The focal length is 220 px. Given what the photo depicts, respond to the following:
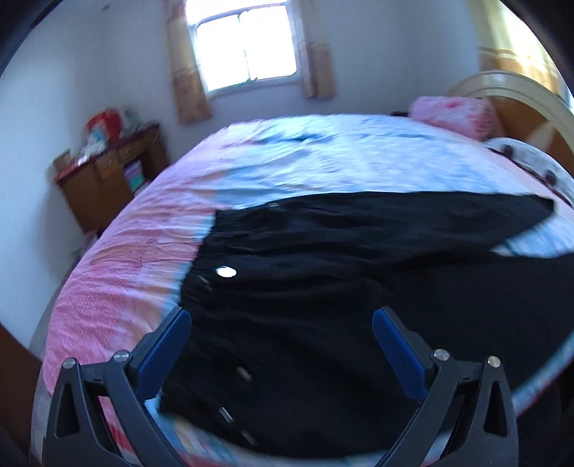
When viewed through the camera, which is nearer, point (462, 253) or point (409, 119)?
point (462, 253)

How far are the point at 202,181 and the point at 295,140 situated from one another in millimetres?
419

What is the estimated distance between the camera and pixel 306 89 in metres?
1.69

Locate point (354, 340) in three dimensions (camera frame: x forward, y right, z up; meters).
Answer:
(0.181, 0.068, -0.087)

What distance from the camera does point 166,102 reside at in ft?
5.81

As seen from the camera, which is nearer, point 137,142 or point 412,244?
point 412,244

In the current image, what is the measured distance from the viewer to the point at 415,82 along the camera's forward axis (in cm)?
151.4

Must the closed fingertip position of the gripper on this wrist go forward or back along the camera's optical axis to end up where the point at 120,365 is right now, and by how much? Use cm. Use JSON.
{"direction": "back", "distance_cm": 7.3}

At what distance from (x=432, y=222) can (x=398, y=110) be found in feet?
7.65

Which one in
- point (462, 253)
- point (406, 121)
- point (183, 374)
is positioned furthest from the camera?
point (406, 121)

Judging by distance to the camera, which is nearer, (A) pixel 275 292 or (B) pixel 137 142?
(A) pixel 275 292

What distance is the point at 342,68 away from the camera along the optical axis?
1602mm

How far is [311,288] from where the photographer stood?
0.23 m

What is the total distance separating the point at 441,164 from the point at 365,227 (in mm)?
427

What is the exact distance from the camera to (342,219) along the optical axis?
31.8 cm

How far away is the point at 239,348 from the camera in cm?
19.3

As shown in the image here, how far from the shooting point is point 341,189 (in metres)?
0.41

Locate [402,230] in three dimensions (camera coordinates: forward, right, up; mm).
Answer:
(277, 172, 21)

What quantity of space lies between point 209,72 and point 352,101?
1538 millimetres

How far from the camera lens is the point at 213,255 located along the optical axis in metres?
0.28

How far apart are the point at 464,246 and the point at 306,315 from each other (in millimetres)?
238

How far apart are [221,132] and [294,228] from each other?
1129 millimetres

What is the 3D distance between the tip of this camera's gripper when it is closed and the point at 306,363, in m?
0.09

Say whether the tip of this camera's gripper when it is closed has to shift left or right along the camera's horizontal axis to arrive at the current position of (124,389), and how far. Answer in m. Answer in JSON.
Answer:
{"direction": "left", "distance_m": 0.050}

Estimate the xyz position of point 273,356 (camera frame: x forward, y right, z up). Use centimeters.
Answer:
(18.4, -0.6, -10.2)

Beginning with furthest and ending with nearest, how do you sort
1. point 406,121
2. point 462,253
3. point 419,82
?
point 419,82 > point 406,121 > point 462,253

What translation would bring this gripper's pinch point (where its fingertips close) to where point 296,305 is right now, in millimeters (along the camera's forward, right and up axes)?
(84, 17, -25)
